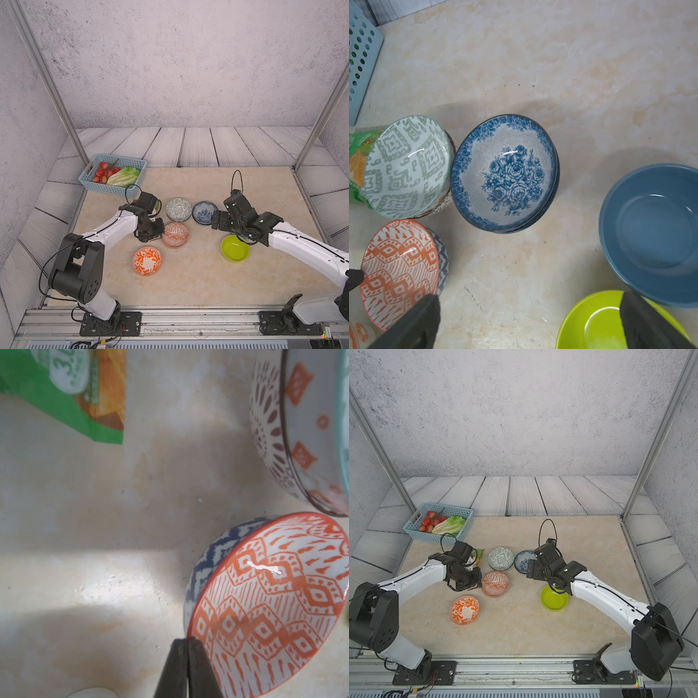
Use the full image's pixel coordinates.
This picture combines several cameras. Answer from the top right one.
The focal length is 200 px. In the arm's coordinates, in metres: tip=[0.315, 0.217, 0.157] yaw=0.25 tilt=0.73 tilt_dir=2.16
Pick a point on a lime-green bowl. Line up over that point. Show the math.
Lime-green bowl: pixel (597, 324)
Where the gripper would land: (564, 256)
Offset right in the picture ≈ 0.032 m
Offset up in the picture ≈ -0.059 m
Picture right, in the arm's axes = (cos(yaw), sin(yaw)) = (cos(0.25), sin(0.25)) = (0.969, 0.247)
Picture up, in the arm's axes = (-sin(yaw), cos(yaw)) = (-0.247, 0.969)
Move = offset right · picture right + offset up · picture up = 0.032 · (0.969, 0.247) + (-0.059) · (-0.247, 0.969) = (0.046, -0.049) m
Target = tip + move = (0.315, 0.217) + (0.046, -0.049) = (0.361, 0.168) m
Distance to move = √(0.046² + (-0.049)²) = 0.067 m
Lined up already (within 0.02 m)? 0.067 ≥ 0.02, so no
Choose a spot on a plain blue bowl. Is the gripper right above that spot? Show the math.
Plain blue bowl: pixel (675, 234)
Where the gripper would land: (564, 256)
Offset right in the picture ≈ 0.114 m
Offset up in the picture ≈ 0.025 m
Picture right, in the arm's axes = (cos(yaw), sin(yaw)) = (cos(0.25), sin(0.25)) = (0.969, 0.247)
Picture up, in the arm's axes = (-sin(yaw), cos(yaw)) = (-0.247, 0.969)
Move = offset right · picture right + offset up · picture up = 0.114 · (0.969, 0.247) + 0.025 · (-0.247, 0.969) = (0.104, 0.052) m
Target = tip + move = (0.315, 0.217) + (0.104, 0.052) = (0.419, 0.269) m
Distance to move = √(0.104² + 0.052²) = 0.116 m
Lined up (within 0.02 m)? 0.116 ≥ 0.02, so no
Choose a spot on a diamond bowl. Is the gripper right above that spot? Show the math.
Diamond bowl: pixel (400, 272)
Where the gripper would land: (564, 256)
Offset right in the picture ≈ -0.199 m
Offset up in the picture ≈ -0.023 m
Picture right, in the arm's axes = (cos(yaw), sin(yaw)) = (cos(0.25), sin(0.25)) = (0.969, 0.247)
Picture up, in the arm's axes = (-sin(yaw), cos(yaw)) = (-0.247, 0.969)
Move = offset right · picture right + offset up · picture up = -0.199 · (0.969, 0.247) + (-0.023) · (-0.247, 0.969) = (-0.187, -0.071) m
Target = tip + move = (0.315, 0.217) + (-0.187, -0.071) = (0.128, 0.146) m
Distance to move = √((-0.187)² + (-0.071)²) = 0.200 m
Lined up (within 0.02 m)? 0.200 ≥ 0.02, so no
